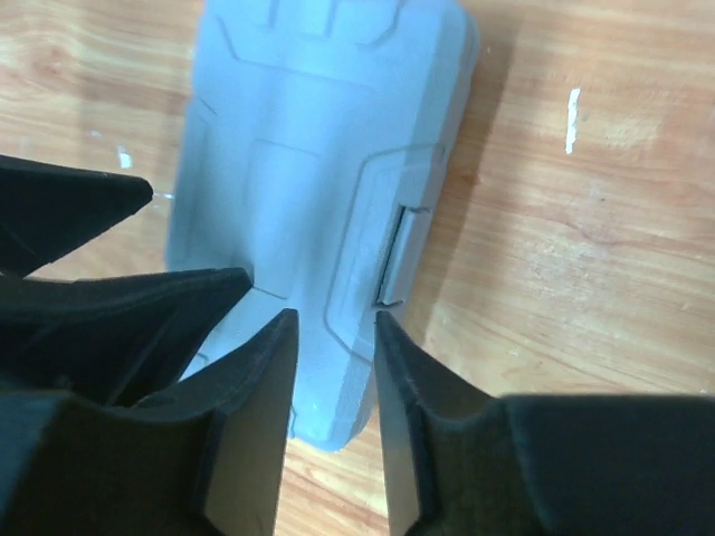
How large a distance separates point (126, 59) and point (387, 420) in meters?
0.263

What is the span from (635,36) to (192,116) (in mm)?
188

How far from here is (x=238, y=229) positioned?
0.623 ft

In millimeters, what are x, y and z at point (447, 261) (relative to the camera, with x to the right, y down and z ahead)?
(45, -2, 211)

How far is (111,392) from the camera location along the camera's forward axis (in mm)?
145

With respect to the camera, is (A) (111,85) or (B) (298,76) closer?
(B) (298,76)

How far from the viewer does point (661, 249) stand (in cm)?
18.0

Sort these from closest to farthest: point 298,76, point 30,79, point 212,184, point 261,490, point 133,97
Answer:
1. point 261,490
2. point 298,76
3. point 212,184
4. point 133,97
5. point 30,79

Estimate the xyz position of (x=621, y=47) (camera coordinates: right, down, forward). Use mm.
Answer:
(109, -88, 174)

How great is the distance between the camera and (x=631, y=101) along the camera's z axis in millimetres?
176

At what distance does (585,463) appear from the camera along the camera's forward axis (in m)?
0.031

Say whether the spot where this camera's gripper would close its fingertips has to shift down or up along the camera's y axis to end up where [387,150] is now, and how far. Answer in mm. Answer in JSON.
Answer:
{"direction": "up", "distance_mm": 63}

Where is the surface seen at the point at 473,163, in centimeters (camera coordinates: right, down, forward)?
(5.5, -4.7, 20.1)

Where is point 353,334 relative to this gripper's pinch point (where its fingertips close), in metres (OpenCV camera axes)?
(0.006, 0.009, 0.032)

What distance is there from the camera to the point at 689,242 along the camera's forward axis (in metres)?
0.176

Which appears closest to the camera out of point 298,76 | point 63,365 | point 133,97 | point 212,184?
point 63,365

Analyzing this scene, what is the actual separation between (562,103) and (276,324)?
6.00 inches

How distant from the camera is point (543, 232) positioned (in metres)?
0.195

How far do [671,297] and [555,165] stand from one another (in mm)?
74

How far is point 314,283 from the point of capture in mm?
181

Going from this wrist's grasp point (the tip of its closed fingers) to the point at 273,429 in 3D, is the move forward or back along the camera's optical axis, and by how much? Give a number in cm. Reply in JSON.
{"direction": "back", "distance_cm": 3.8}

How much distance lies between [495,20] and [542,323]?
0.137 meters

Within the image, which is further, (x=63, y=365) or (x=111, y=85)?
(x=111, y=85)

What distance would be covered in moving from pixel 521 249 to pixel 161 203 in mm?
208

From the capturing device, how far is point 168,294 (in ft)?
0.492

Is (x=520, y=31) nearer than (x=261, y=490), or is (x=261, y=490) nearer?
(x=261, y=490)

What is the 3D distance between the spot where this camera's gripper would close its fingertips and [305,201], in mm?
56
